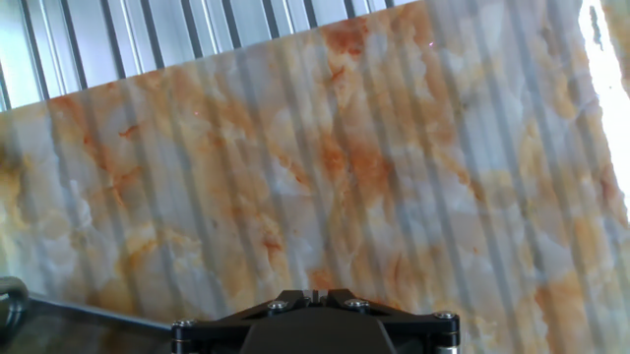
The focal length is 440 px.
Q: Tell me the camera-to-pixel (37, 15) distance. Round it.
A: approx. 46 centimetres
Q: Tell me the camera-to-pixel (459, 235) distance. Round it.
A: approx. 46 centimetres
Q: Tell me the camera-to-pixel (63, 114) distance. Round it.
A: approx. 45 centimetres
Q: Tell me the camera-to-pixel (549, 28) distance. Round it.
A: approx. 46 centimetres
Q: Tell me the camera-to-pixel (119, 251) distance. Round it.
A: approx. 45 centimetres
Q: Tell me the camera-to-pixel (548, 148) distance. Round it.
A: approx. 46 centimetres
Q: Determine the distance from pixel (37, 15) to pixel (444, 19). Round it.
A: approx. 42 centimetres
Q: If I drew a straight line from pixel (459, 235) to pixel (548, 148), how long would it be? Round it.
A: approx. 13 centimetres
